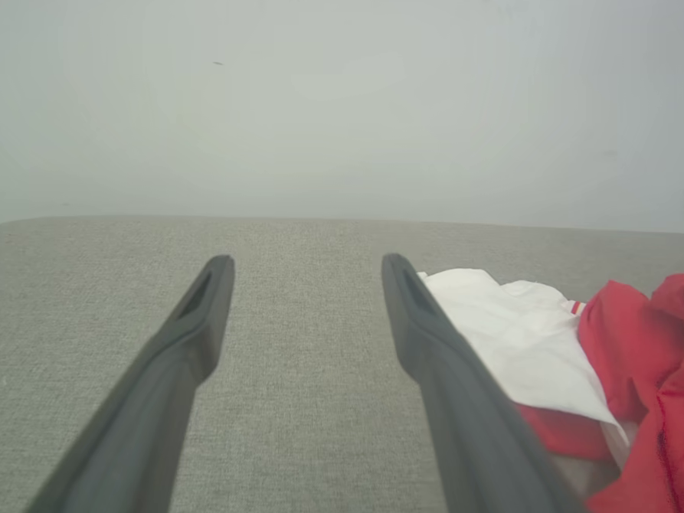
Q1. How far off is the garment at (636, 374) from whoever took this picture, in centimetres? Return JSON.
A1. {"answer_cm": 21.6}

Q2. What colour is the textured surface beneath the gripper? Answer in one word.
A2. Grey

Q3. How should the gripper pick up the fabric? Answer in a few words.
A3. Pinch a loose fold gently

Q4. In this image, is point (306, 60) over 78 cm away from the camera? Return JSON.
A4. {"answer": false}

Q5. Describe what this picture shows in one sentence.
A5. Two gripper fingers reach over a grey textured surface in front of a plain pale wall, with crumpled red and white fabric lying on the right.

